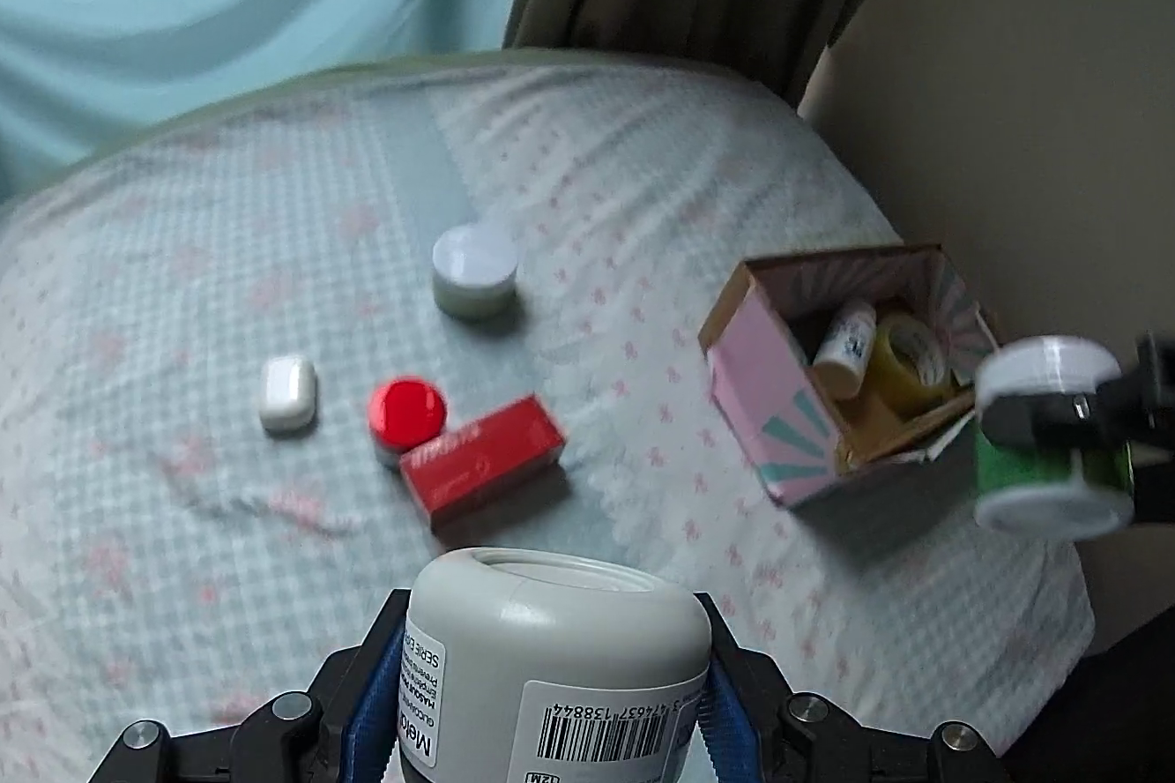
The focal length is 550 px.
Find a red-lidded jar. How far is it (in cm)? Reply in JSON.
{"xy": [407, 413], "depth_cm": 34.7}
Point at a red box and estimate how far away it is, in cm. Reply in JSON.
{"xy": [486, 457], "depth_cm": 34.1}
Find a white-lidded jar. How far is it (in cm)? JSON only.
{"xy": [549, 675], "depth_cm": 7.2}
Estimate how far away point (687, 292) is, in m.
0.472
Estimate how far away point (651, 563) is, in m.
0.370
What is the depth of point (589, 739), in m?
0.071
